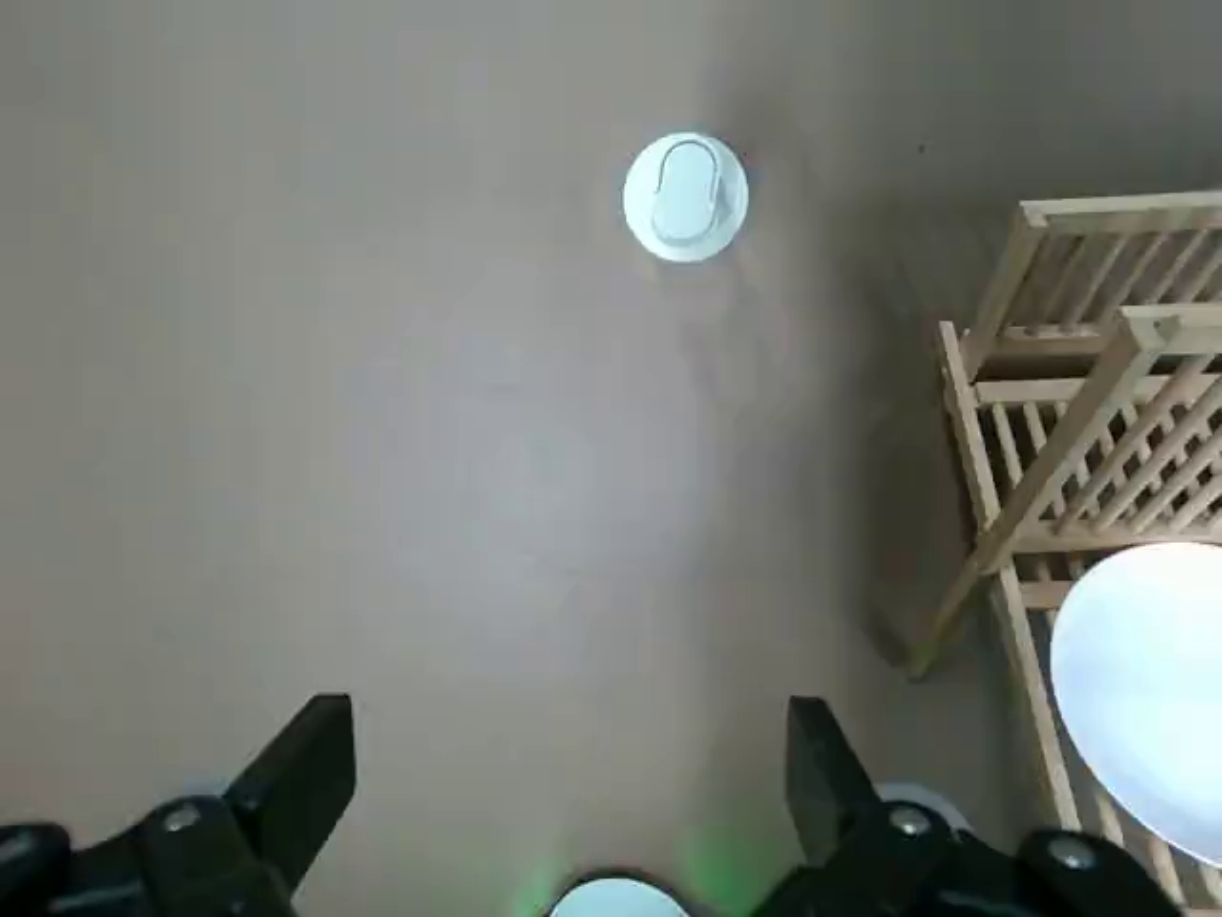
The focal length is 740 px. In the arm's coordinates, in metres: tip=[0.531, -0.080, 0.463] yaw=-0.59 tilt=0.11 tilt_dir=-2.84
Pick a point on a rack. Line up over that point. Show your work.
Rack: at (1070, 442)
Going straight down, the gripper lands at: (651, 413)
Error right in the image ~ 0.215 m
Error up in the image ~ 0.018 m, ignoring height (the point only appears below the landing spot because of the viewpoint)
Image right, in the arm's axes = (cos(yaw), sin(yaw)) = (cos(-0.59), sin(-0.59)) = (0.831, -0.556)
Image up, in the arm's axes = (-sin(yaw), cos(yaw)) = (0.556, 0.831)
Move = error right * image right + error up * image up = 0.215 * (0.831, -0.556) + 0.018 * (0.556, 0.831) = (0.189, -0.105) m
New position = tip + move = (0.531, -0.080) + (0.189, -0.105) = (0.720, -0.185) m
Distance to move = sqrt(0.189**2 + (-0.105)**2) = 0.216 m
Lined up to begin with (within 0.02 m)? 0.216 >= 0.02, so no
